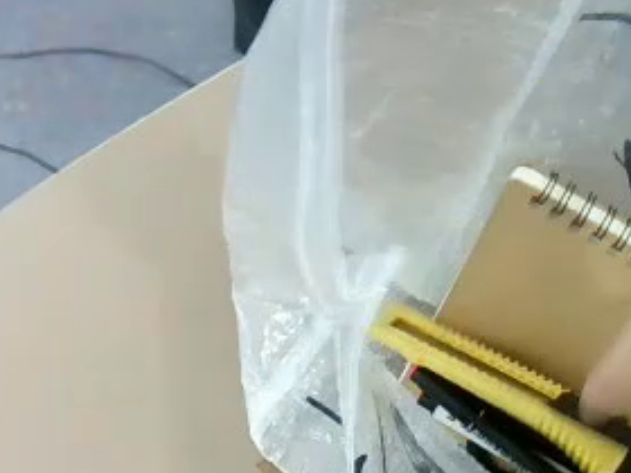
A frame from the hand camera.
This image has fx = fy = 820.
Of the spot at 129,102 and the spot at 84,377, the lower depth value goes to the spot at 84,377.
Of the spot at 93,97 and the spot at 122,291, the lower depth value goes to the spot at 122,291.
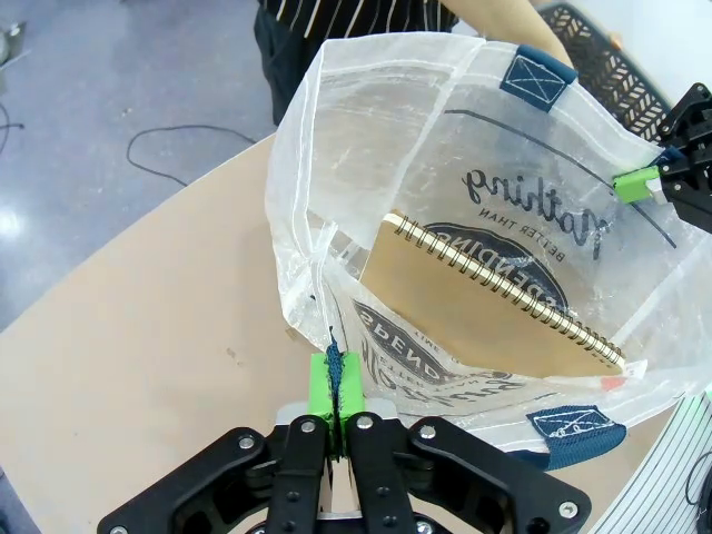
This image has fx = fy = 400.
Of the spot at 249,102 and the spot at 97,289, the lower depth value goes to the spot at 97,289.
Of the spot at 154,122 and the spot at 457,144, the lower depth value goes to the spot at 457,144.
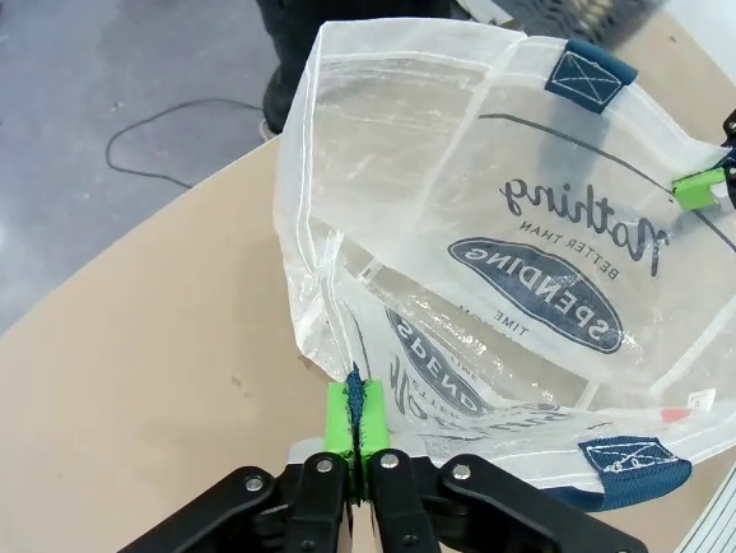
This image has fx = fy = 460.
Of the bag located at 507,232 and the spot at 204,26, the lower depth value goes to the bag located at 507,232.
Of the spot at 180,389 and the spot at 610,140, the lower depth value goes to the spot at 610,140.
